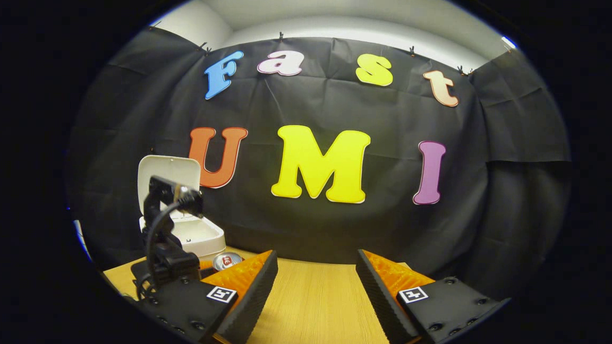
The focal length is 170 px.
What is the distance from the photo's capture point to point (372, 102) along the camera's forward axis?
2.147 ft

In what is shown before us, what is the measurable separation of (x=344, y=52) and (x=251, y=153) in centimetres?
77.5

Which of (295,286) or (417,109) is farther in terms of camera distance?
(417,109)

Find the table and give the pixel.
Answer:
[317,311]

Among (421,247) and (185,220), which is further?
(421,247)

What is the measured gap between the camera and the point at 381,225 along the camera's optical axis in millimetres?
629

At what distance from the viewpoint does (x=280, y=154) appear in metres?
0.677

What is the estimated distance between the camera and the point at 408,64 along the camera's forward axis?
0.648 m

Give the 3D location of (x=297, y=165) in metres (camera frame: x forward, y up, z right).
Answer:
(0.664, 0.030, -0.032)

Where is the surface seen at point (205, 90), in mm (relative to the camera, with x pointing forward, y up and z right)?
(735, 523, -576)

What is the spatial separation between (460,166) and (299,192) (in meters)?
0.805

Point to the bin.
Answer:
(200, 235)

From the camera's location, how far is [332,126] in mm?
663

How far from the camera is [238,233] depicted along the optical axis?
2.215 ft

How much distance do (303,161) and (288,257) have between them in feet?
1.612

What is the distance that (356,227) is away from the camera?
0.636 m

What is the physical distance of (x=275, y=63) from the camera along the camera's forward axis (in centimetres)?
71.7

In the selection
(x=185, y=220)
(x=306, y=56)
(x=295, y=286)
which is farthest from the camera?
(x=306, y=56)

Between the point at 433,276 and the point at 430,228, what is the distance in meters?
0.416
